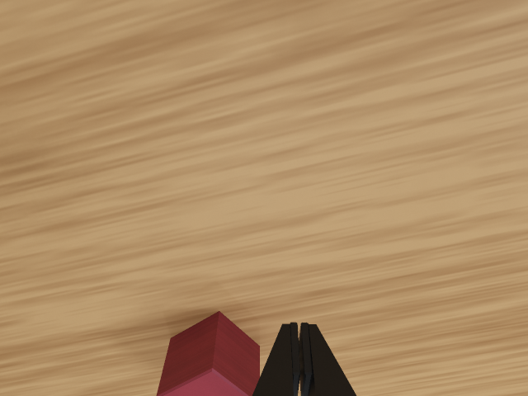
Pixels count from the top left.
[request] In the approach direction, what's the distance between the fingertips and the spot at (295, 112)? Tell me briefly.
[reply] About 0.10 m.
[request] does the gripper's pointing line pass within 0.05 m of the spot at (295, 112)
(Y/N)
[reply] Y
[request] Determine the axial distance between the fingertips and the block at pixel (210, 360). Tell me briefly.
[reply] About 0.05 m along the axis.
